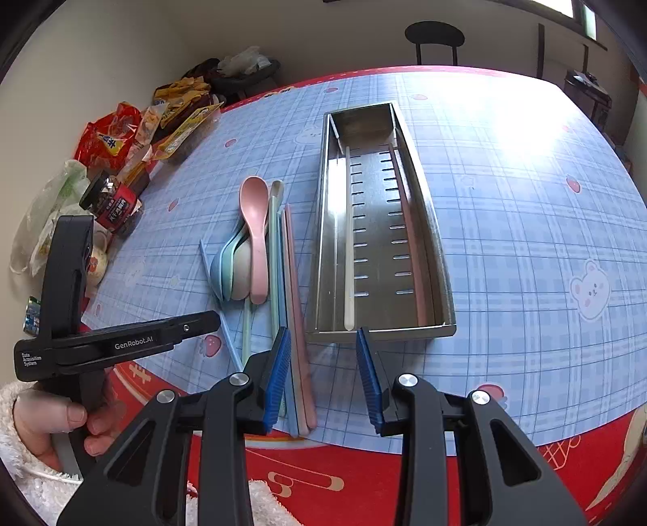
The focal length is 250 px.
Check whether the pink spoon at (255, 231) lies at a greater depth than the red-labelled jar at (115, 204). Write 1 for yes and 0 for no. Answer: 0
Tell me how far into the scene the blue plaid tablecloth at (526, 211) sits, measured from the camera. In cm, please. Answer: about 18.4 cm
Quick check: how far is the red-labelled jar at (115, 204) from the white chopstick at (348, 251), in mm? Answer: about 463 mm
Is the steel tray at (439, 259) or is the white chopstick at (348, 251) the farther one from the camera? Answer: the white chopstick
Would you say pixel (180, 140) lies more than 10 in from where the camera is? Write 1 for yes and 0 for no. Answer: 1
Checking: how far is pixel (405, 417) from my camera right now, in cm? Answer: about 6.1 cm
